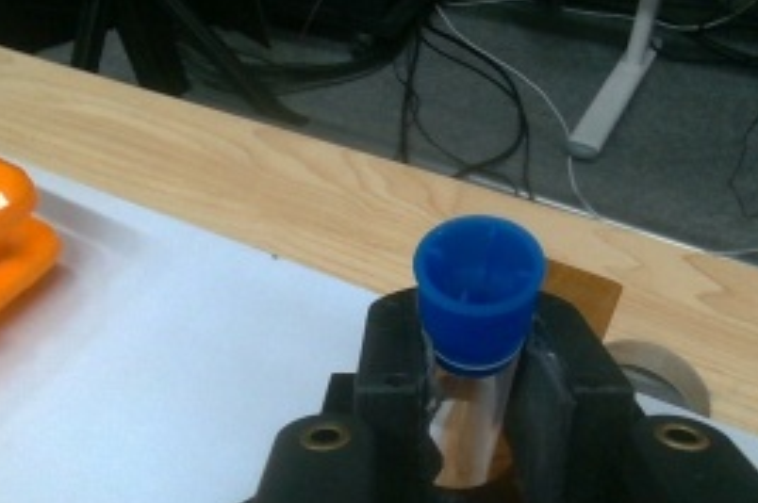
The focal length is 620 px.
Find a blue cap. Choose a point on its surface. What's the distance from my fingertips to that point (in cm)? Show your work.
Where the fingertips would meet: pixel (454, 345), depth: about 11.2 cm
Blue cap: pixel (479, 258), depth: about 6.9 cm
Forward = object depth - fingertip depth = 6.9 - 11.2 = -4.3 cm
Right of the fingertips: about -0.1 cm
Down from the fingertips: about -1.2 cm
Distance = sqrt(forward^2 + right^2 + down^2) = sqrt((-4.3)^2 + (-0.1)^2 + (-1.2)^2) = 4.5 cm
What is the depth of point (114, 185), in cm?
32.1
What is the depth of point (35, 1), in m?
1.225
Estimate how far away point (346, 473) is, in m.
0.061
